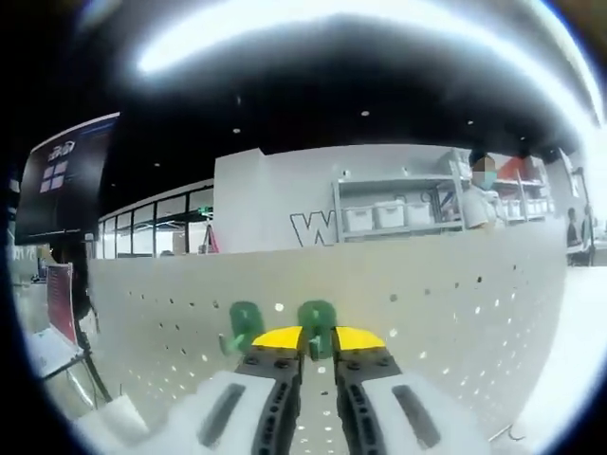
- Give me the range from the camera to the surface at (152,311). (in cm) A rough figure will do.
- 14 cm
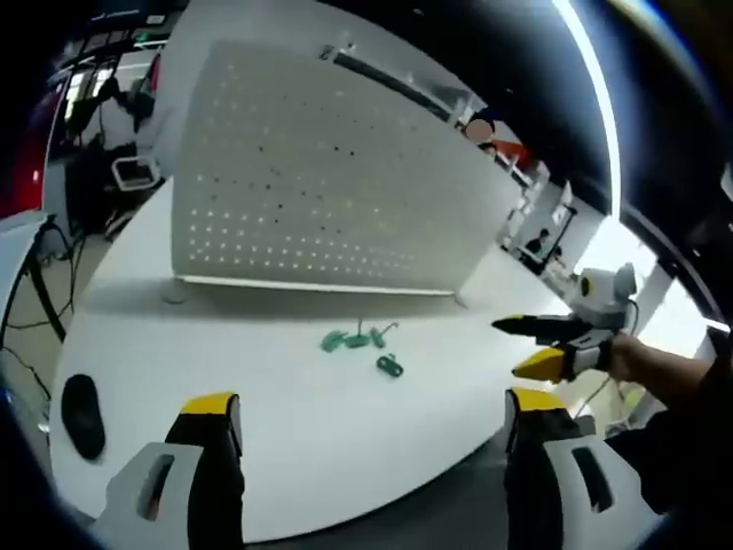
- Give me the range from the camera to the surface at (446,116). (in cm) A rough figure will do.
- 231 cm
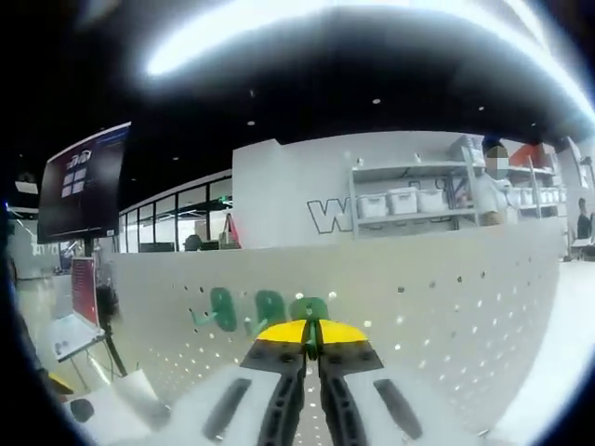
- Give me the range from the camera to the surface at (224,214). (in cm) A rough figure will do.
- 369 cm
